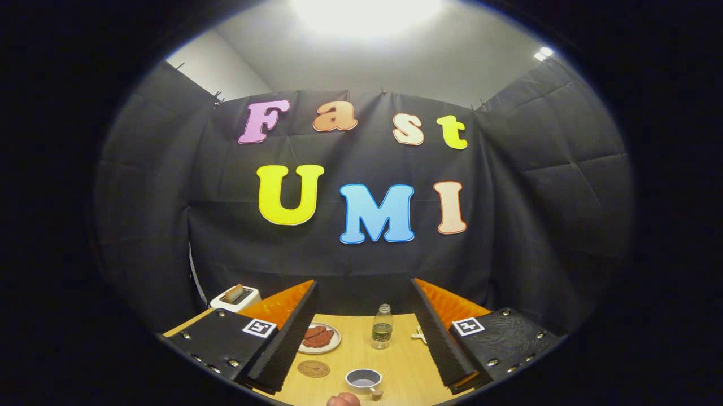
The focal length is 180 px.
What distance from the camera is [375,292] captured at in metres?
0.769

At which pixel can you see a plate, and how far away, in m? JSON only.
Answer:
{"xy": [334, 344], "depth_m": 0.455}

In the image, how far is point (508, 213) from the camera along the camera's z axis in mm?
721

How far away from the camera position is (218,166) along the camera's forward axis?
28.74 inches

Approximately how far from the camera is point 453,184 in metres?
0.848

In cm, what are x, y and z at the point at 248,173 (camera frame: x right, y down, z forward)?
(-57.6, -20.5, 75.3)

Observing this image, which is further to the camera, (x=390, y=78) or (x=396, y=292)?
(x=390, y=78)

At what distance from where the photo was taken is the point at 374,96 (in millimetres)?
867

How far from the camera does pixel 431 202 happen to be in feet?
2.735

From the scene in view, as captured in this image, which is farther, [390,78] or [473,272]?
[390,78]

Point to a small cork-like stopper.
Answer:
(377, 393)

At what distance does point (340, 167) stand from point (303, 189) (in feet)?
0.660

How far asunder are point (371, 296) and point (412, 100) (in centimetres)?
122.8

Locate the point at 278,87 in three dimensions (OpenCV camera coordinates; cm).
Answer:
(-102.9, -164.5, 151.0)

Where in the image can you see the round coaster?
(313, 369)

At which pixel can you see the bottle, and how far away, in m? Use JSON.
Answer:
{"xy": [382, 326], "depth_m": 0.398}

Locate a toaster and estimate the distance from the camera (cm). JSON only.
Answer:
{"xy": [235, 297], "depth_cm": 46.5}

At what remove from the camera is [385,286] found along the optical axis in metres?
0.775

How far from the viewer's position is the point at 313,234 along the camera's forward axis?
0.765 meters

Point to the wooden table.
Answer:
(404, 366)

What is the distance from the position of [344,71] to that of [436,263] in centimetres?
209.3

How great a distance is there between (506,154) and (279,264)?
1.267 meters
